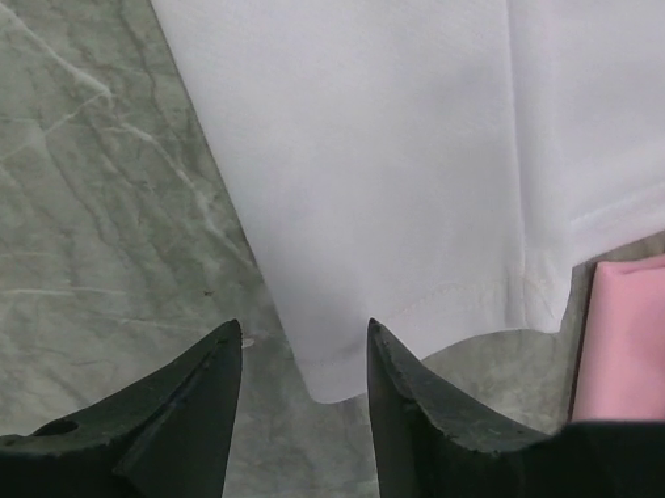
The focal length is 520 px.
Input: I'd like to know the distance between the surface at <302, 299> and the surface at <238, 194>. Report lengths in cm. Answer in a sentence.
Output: The surface at <302, 299> and the surface at <238, 194> are 4.0 centimeters apart.
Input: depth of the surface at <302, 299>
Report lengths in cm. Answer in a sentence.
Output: The surface at <302, 299> lies at roughly 16.3 centimeters from the camera.
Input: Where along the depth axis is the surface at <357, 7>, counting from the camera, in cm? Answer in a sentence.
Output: The surface at <357, 7> is at a depth of 13.6 centimeters.
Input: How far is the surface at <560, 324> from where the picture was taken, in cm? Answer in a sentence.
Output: Looking through the camera, the surface at <560, 324> is about 18.9 centimeters away.
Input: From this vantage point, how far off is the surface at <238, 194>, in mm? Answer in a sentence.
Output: From the viewpoint of this photo, the surface at <238, 194> is 147 millimeters away.
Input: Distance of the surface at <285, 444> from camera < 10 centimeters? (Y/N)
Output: N
